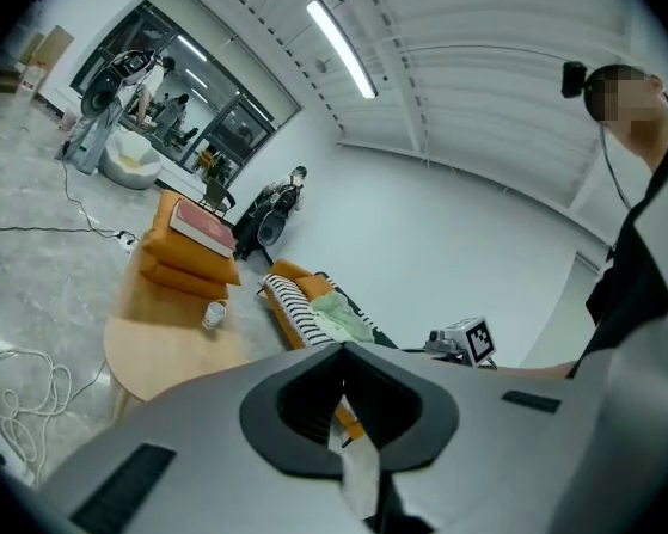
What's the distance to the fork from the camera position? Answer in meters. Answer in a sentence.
I can't find the fork in this picture.
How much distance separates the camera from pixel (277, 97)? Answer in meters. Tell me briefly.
2.34 m or so.
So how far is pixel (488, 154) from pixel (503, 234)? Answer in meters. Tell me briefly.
Roughly 0.90 m.
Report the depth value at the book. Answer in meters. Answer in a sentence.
I'd say 0.56 m.
